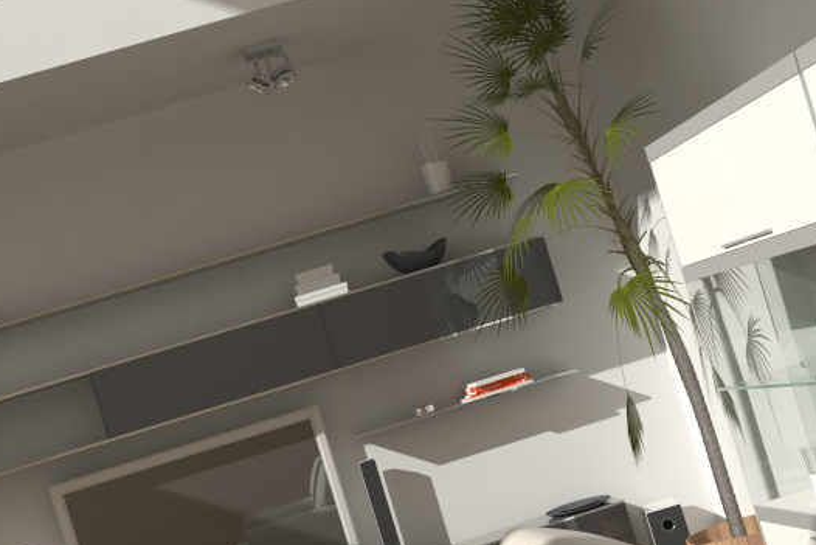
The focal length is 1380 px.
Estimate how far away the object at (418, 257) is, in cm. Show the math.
Edge pixels: (383, 260), (446, 243)
Real size ≈ 28.5 cm
Size in pixels = √((446 − 383)² + (260 − 243)²) = 65 px
Depth = focal length × real size / size in pixels = 1380 × 28.5 / 65 = 605.1 cm
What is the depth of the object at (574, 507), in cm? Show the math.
Edge pixels: (547, 516), (609, 497)
Real size ≈ 29.0 cm
Size in pixels = √((609 − 547)² + (516 − 497)²) = 65 px
Depth = focal length × real size / size in pixels = 1380 × 29.0 / 65 = 615.7 cm
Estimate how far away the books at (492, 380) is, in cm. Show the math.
Edge pixels: (465, 390), (526, 374)
Real size ≈ 27.7 cm
Size in pixels = √((526 − 465)² + (390 − 374)²) = 63 px
Depth = focal length × real size / size in pixels = 1380 × 27.7 / 63 = 606.8 cm
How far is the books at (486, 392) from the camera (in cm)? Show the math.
Edge pixels: (462, 399), (531, 380)
Real size ≈ 31.6 cm
Size in pixels = √((531 − 462)² + (399 − 380)²) = 72 px
Depth = focal length × real size / size in pixels = 1380 × 31.6 / 72 = 605.7 cm
